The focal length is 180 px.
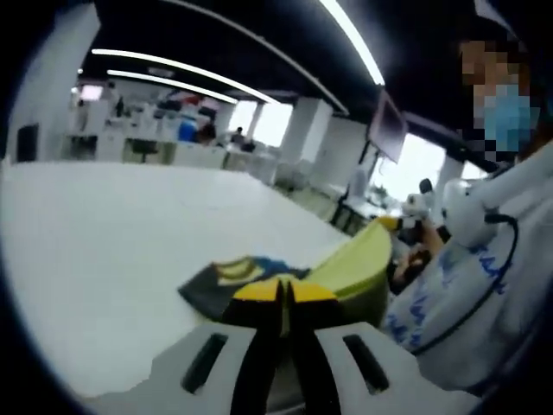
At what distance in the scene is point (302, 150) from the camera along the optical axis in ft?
14.887

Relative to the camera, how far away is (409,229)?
1.234ft

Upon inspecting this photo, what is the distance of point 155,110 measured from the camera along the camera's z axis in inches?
163.99

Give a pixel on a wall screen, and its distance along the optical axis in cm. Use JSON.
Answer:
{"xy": [386, 125], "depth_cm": 88.1}

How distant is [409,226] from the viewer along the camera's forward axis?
0.370 metres

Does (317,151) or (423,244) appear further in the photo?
(317,151)

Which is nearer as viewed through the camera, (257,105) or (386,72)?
(386,72)

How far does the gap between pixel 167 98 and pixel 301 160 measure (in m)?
4.948

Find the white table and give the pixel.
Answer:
(95, 251)

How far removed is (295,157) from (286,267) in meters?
4.346

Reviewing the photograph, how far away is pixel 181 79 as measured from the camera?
4.350m

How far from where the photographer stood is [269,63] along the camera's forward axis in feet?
10.450

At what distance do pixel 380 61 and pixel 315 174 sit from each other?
3.626 meters

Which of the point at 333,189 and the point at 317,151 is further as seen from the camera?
the point at 317,151

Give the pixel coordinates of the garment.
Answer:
(251,278)

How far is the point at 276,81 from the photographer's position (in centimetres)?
414.0

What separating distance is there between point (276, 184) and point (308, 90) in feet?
8.754

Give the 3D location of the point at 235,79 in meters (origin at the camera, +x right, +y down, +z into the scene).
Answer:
(-1.422, -3.685, 4.484)

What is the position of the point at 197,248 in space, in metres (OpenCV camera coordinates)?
(-0.244, 0.130, 0.475)

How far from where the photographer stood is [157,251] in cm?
39.2
